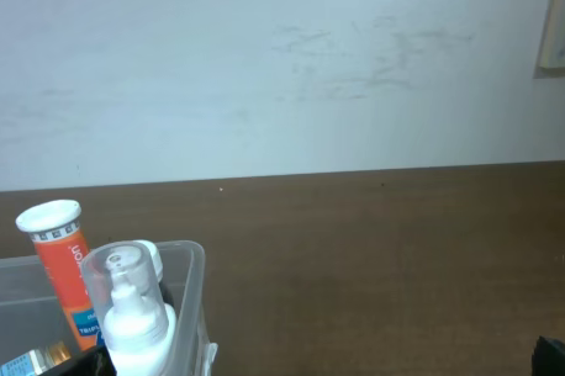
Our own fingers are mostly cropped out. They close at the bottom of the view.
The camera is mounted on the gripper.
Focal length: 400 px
Still short of the white cap at pixel (54, 213) after the jaws advance 0.2 metres straight ahead?
No
In order to align with the white cap at pixel (54, 213), should the arm translate left or right?
Left
